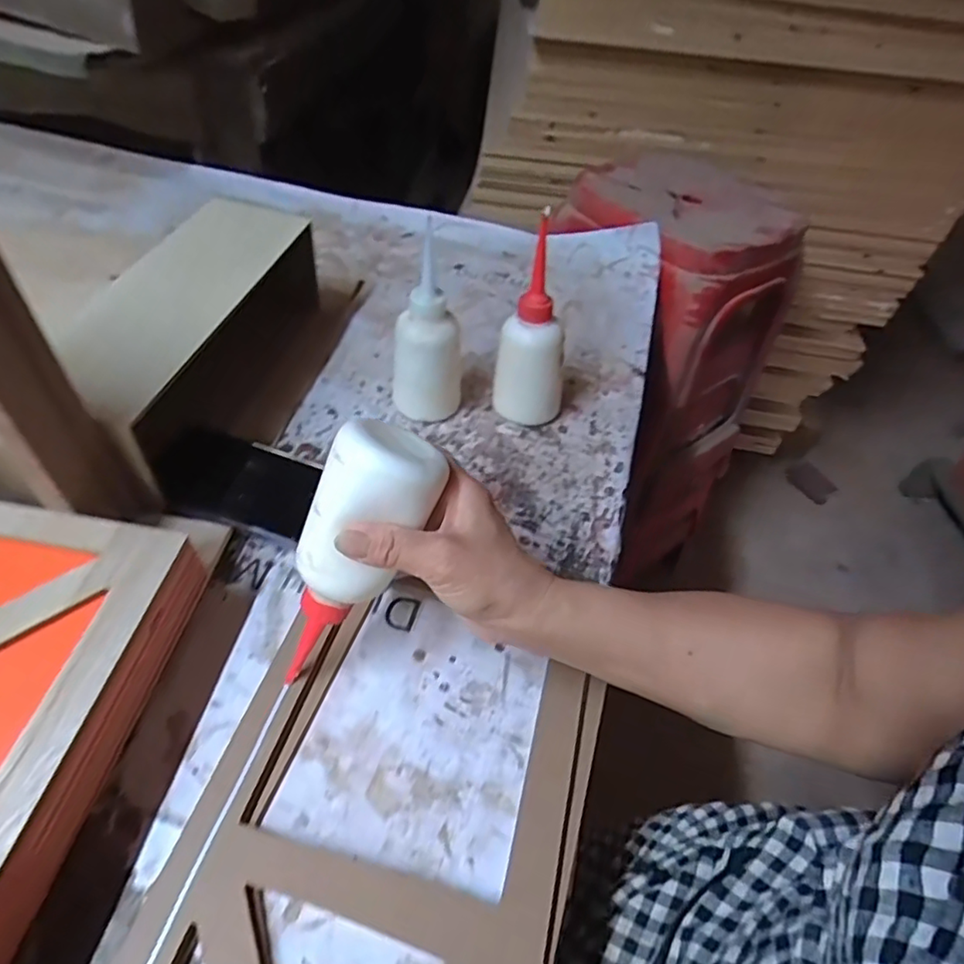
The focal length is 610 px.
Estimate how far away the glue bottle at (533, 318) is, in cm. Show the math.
Opposite edges: (547, 206), (529, 427)
Actual span ~ 18.8 cm
Span in pixels = sqrt((547 - 529)**2 + (427 - 206)**2) = 222 px
Distance = focal length * actual span / span in pixels = 610 * 18.8 / 222 = 51.7 cm
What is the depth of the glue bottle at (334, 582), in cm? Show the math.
Opposite edges: (382, 421), (289, 684)
Actual span ~ 15.9 cm
Span in pixels = sqrt((382 - 289)**2 + (684 - 421)**2) = 279 px
Distance = focal length * actual span / span in pixels = 610 * 15.9 / 279 = 34.8 cm
